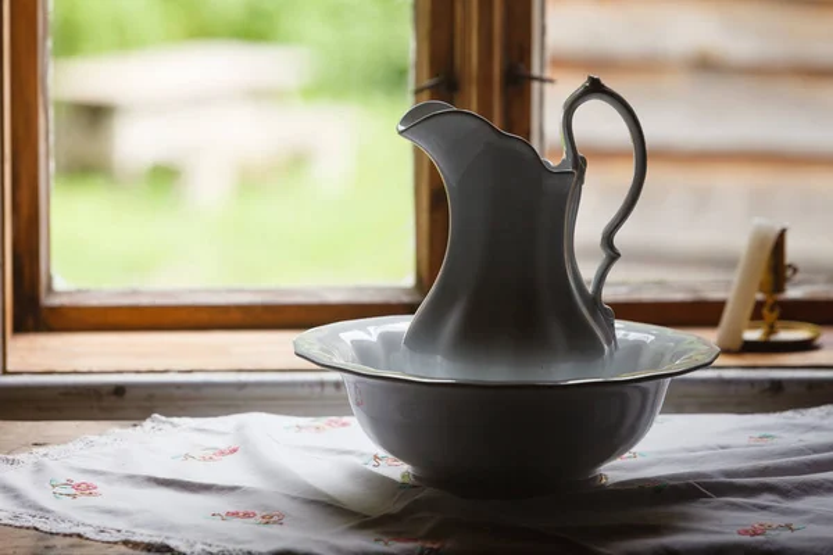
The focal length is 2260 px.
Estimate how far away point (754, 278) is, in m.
3.08
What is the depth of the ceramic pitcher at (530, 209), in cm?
232.7
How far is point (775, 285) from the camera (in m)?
3.13
